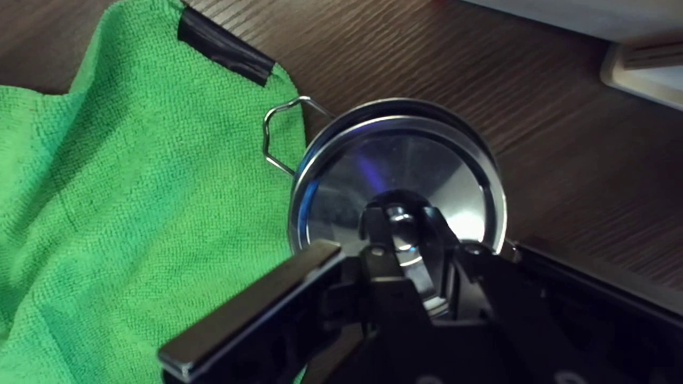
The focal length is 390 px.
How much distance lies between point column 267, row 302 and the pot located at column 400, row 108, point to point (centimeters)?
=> 11.2 cm
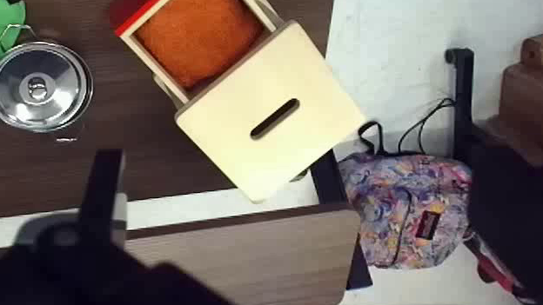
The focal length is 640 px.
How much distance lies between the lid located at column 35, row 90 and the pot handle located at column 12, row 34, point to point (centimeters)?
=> 6.1 cm
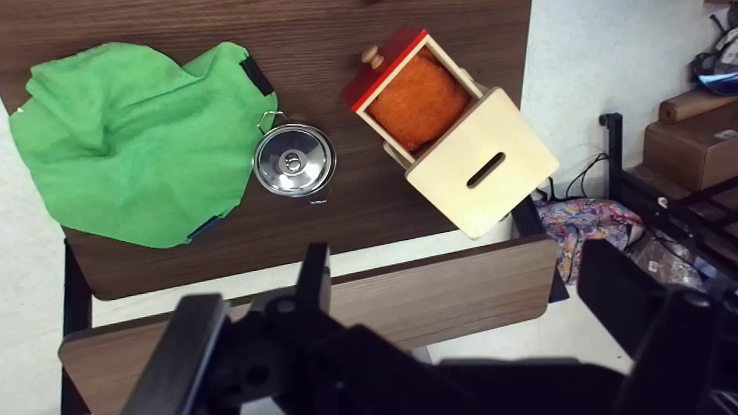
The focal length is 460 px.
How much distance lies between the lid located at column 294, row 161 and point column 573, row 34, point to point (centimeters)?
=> 109.8 cm
